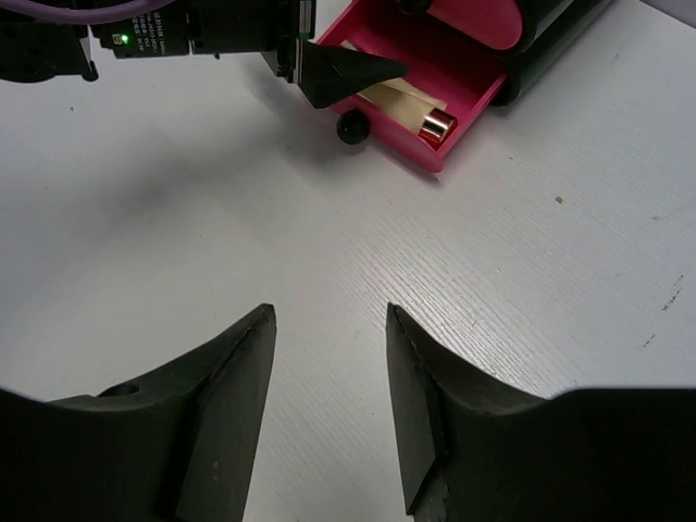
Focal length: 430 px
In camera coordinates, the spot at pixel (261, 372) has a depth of 125 mm.
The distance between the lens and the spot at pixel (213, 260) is 392 mm.
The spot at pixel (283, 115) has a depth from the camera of 436 mm.
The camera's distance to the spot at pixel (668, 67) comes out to 380 mm.
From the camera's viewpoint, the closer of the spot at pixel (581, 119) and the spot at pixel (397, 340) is the spot at pixel (397, 340).
